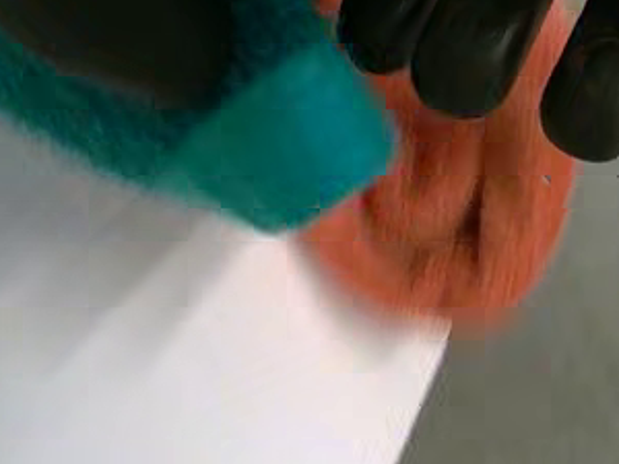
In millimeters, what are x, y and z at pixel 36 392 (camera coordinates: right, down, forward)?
(-59, 34, 184)

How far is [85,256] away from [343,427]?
0.354 feet

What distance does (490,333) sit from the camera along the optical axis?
0.848 metres

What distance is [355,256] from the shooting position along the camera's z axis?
0.841 feet

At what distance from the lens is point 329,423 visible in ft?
0.853

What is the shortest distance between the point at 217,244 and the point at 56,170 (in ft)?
0.182

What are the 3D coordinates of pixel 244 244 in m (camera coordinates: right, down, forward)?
(-0.019, 0.003, 0.242)

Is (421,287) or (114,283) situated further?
(421,287)

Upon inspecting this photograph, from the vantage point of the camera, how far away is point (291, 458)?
244mm

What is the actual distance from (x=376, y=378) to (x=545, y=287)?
1.781 feet

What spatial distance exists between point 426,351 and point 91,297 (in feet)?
0.491

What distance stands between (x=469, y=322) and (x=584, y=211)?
0.515m

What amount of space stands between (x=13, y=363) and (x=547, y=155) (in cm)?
15.2

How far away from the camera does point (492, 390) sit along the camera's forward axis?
891 millimetres

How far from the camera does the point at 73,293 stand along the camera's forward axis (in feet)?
0.641

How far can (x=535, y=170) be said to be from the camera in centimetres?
23.6

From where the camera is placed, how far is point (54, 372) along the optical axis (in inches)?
7.40

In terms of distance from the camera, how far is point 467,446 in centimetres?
95.4

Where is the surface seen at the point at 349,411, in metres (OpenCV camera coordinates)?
(0.013, 0.057, 0.269)
